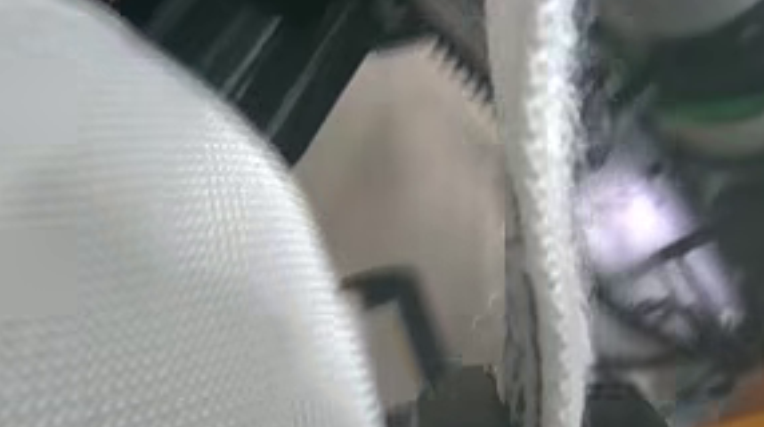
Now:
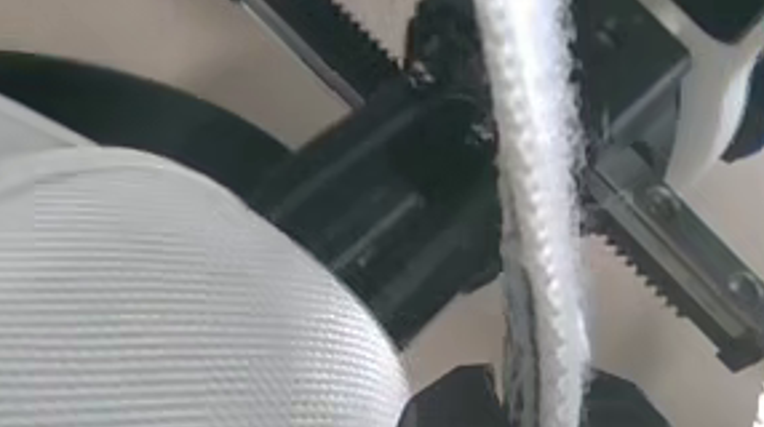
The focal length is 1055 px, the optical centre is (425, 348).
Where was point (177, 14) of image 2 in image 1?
out of view
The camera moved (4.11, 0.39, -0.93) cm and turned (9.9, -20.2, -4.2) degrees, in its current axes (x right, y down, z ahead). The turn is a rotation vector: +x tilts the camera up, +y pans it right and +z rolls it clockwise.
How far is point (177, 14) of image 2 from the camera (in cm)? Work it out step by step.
Same point in image 1: out of view, so can't triangulate
Depth: about 23.5 cm
